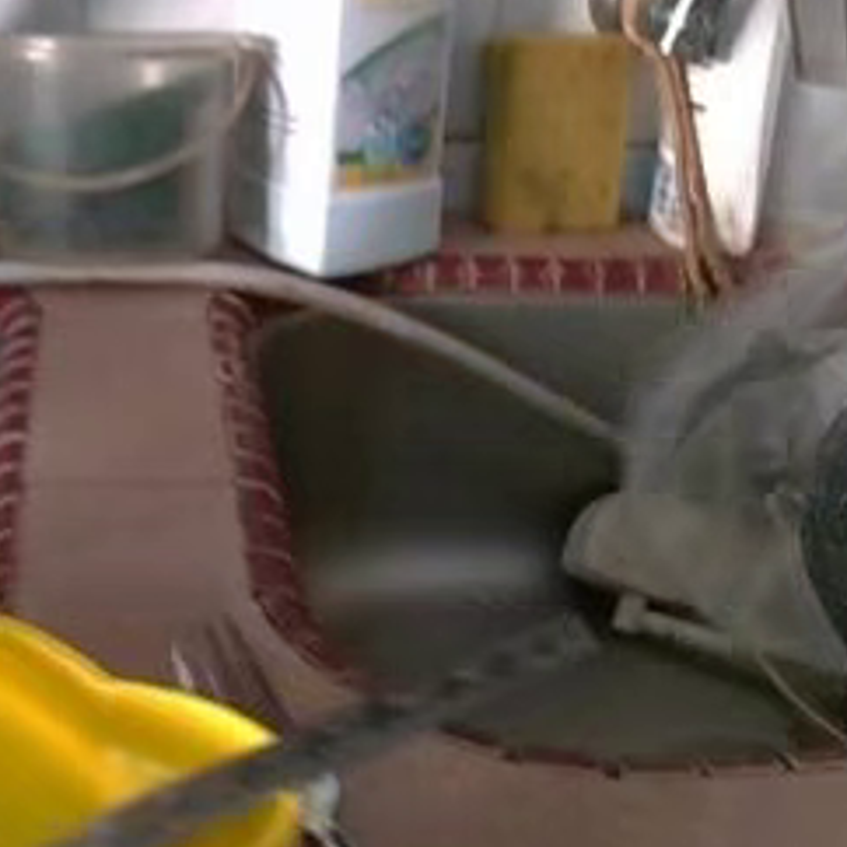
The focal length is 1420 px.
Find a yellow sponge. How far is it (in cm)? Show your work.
Pixel: (558, 89)
Edges: (555, 230), (560, 38)
Size in the image = sqrt((560 - 555)**2 + (230 - 38)**2) = 192 px
Real size ~ 8.9 cm
Distance from the camera = focal length * real size / size in the image = 1420 * 8.9 / 192 = 65.8 cm
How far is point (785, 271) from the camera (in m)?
0.62
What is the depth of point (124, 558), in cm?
38.3
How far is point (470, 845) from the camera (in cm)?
28.5
